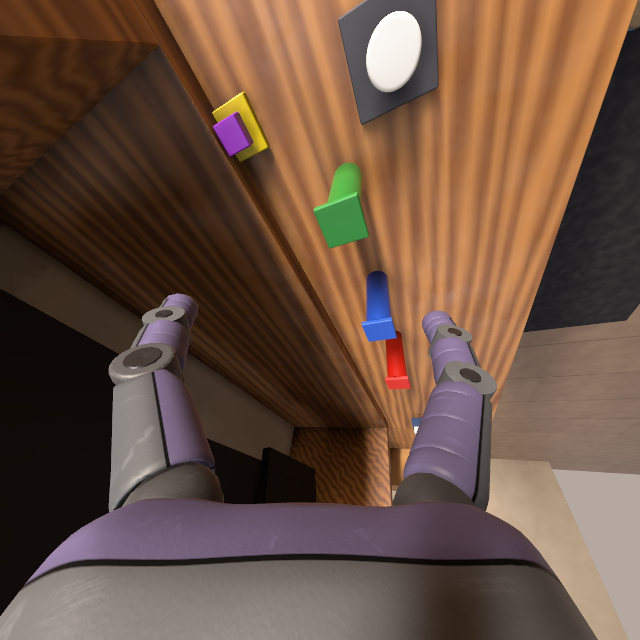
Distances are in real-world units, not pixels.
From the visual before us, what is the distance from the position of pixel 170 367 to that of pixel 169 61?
0.359 meters

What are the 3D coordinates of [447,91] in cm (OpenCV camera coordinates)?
(14.8, -26.5, 26.4)

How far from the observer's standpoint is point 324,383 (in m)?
0.799

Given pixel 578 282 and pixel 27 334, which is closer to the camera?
pixel 27 334

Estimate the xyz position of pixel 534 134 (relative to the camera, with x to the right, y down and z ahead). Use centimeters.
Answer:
(26.5, -23.0, 28.2)

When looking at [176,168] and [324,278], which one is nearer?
[176,168]

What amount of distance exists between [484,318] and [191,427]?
621mm

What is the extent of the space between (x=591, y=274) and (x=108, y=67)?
2.187 m

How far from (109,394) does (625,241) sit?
2.242m

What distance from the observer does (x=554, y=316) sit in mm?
1663

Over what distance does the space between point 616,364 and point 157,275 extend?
131.95 inches

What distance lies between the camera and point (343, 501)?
957 millimetres

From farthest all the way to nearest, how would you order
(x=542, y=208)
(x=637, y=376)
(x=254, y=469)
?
1. (x=637, y=376)
2. (x=254, y=469)
3. (x=542, y=208)

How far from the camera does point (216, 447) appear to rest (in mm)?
602

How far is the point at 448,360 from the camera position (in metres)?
0.096

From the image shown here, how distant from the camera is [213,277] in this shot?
18.96 inches

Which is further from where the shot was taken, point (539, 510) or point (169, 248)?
point (539, 510)

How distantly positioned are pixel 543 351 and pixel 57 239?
9.685 ft

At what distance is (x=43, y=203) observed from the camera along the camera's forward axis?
40.0 centimetres

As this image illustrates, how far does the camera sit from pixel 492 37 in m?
0.232

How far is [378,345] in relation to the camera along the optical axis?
65.6 cm

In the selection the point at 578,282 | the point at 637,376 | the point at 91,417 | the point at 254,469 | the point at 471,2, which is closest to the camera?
the point at 471,2

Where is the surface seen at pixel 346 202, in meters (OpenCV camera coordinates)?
(0.028, -0.122, 0.237)
